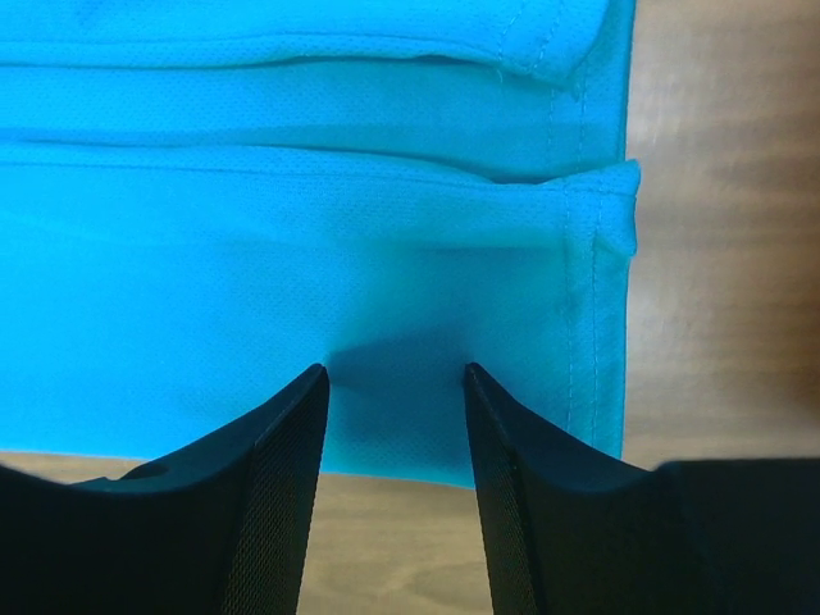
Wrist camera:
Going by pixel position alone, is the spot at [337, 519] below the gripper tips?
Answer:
yes
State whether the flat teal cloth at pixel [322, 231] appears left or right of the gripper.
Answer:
left
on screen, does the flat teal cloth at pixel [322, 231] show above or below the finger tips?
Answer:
above
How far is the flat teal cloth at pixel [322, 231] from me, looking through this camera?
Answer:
0.14 metres
